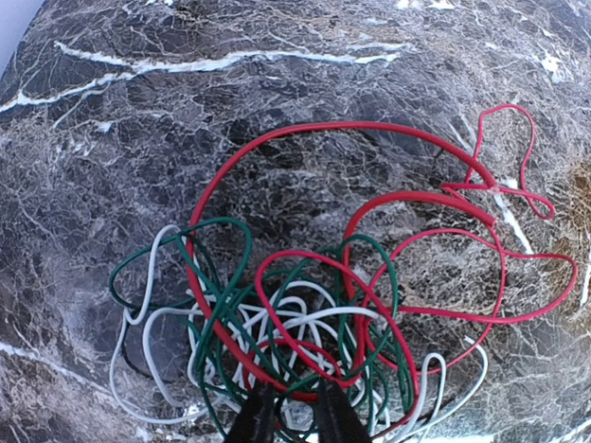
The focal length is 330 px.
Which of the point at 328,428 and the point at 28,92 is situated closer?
the point at 328,428

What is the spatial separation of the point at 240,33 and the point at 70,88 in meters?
0.11

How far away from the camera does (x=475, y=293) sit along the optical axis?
0.14 meters

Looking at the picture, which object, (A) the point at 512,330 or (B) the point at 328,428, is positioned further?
(A) the point at 512,330

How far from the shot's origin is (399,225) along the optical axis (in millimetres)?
143

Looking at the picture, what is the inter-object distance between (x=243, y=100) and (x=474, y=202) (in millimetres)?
125

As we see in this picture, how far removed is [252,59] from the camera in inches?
6.13

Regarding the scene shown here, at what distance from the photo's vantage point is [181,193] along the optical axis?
5.69 inches

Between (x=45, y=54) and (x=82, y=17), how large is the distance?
37 millimetres

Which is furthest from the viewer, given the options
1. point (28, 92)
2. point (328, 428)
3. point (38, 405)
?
point (28, 92)

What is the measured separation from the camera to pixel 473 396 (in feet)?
0.43

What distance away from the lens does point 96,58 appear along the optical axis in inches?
6.18

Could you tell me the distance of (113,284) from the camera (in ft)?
0.43

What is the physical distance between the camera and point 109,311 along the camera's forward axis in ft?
0.44

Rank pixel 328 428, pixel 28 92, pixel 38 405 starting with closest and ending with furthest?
pixel 328 428 → pixel 38 405 → pixel 28 92

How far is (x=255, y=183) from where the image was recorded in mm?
146

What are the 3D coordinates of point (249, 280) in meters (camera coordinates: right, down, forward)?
(-0.020, 0.026, 0.139)

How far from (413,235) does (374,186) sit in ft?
0.10

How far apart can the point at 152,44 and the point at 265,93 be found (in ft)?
0.26

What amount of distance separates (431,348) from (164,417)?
0.13m

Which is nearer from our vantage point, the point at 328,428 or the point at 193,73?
the point at 328,428

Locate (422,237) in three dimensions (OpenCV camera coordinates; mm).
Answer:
(59, 7, 143)

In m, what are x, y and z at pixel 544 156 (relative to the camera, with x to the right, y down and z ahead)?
(0.147, -0.038, 0.151)
